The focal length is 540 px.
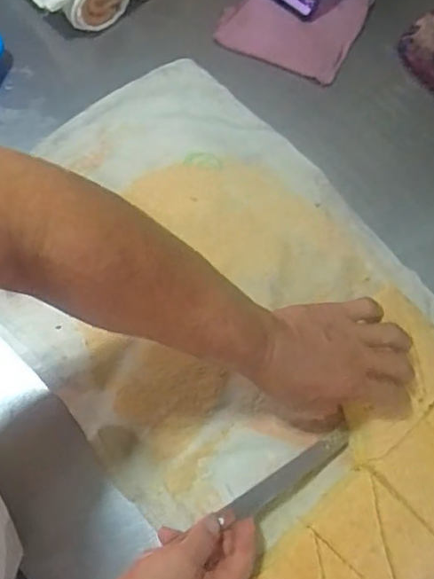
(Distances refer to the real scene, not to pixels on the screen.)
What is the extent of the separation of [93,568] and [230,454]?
0.575ft

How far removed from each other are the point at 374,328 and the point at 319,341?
0.051 metres

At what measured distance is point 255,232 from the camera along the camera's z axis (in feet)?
2.093

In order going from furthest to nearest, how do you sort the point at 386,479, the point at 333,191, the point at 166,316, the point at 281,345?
the point at 333,191, the point at 386,479, the point at 281,345, the point at 166,316

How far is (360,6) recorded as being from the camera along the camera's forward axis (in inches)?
29.56

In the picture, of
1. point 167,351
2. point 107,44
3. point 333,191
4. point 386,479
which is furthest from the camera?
point 107,44

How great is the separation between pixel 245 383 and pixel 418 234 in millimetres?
264

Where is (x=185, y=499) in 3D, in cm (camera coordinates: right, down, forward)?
(-3.3, 21.0, 53.2)

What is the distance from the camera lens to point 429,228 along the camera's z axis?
0.651 meters

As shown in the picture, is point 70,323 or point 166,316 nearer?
point 166,316

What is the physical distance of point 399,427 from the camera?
1.710 ft

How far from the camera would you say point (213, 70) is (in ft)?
2.361

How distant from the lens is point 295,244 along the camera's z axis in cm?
63.6

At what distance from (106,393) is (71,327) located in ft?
0.287

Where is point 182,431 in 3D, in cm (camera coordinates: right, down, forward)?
(-3.7, 14.9, 55.8)

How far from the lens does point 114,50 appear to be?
0.739m

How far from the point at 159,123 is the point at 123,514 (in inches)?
18.04

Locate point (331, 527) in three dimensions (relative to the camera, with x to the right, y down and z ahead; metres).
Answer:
(0.104, 0.220, 0.504)

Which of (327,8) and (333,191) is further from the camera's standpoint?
(327,8)

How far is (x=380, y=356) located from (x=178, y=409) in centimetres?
21.0

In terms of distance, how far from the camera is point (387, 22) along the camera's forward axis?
742 mm

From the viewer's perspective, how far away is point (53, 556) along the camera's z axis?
1.702ft

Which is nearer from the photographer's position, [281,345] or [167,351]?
[281,345]
